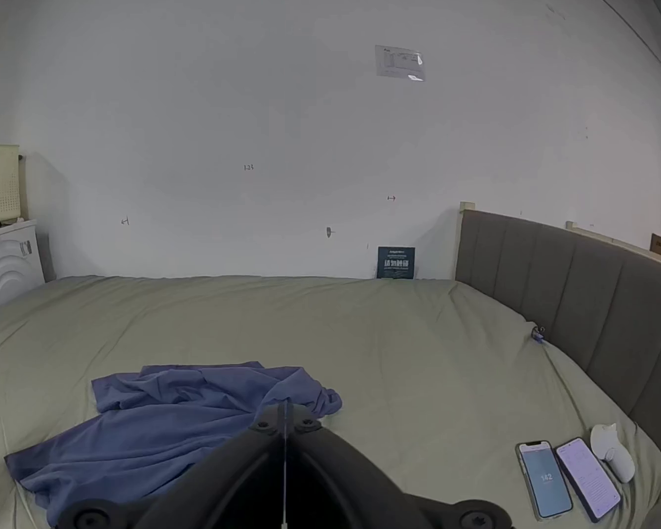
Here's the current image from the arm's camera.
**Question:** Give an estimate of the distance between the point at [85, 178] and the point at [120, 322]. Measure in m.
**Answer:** 0.991

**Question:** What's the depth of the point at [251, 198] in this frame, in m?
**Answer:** 1.159

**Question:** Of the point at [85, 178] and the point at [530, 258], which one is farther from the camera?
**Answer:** point at [85, 178]

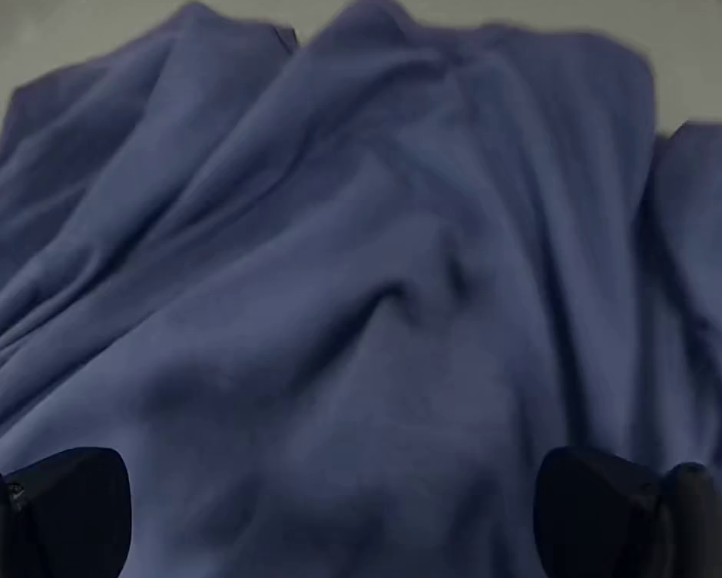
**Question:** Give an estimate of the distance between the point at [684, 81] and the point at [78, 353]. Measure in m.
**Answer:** 0.280

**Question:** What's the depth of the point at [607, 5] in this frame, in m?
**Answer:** 0.184

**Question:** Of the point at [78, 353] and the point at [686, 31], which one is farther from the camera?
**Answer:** point at [686, 31]

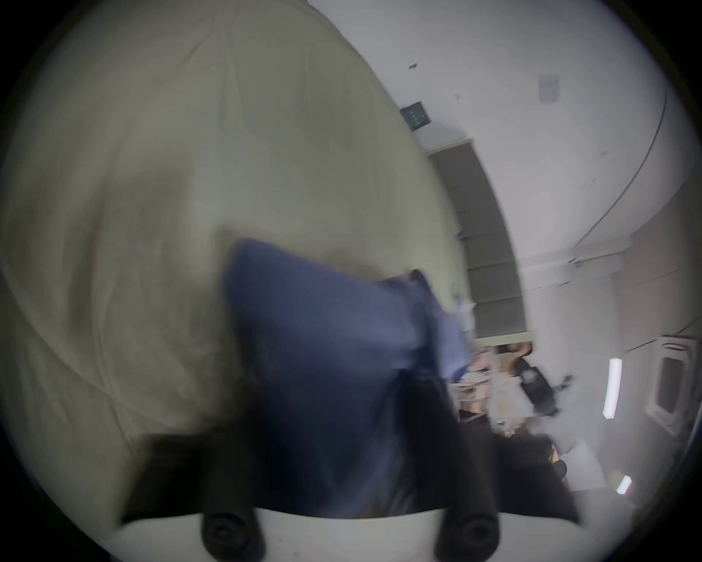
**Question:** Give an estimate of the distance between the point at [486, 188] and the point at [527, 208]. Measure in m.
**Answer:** 0.239

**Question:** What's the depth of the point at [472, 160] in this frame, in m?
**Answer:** 0.909

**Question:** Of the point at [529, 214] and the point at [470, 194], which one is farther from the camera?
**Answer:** point at [470, 194]

